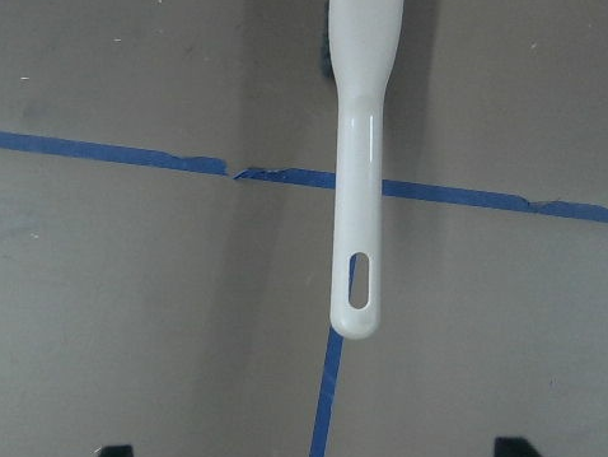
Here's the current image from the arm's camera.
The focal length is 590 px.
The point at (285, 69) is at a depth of 35.6 cm.
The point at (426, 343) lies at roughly 39.0 cm from the camera.
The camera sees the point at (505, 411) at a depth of 40.2 cm.
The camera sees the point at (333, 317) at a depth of 29.4 cm.
